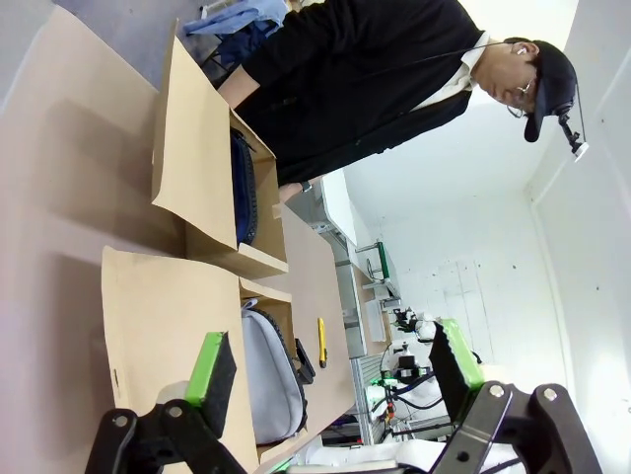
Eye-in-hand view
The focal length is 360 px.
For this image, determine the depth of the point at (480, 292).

It's roughly 3.46 m from the lens.

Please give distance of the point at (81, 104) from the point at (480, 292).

Around 3.78 m.

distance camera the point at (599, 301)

About 2.49 m from the camera.

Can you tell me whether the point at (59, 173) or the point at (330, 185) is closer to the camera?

Going with the point at (59, 173).

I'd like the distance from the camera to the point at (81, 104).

Somewhere near 0.33 m.

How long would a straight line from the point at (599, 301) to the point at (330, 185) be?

Roughly 2.77 m.

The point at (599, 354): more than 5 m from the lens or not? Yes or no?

No

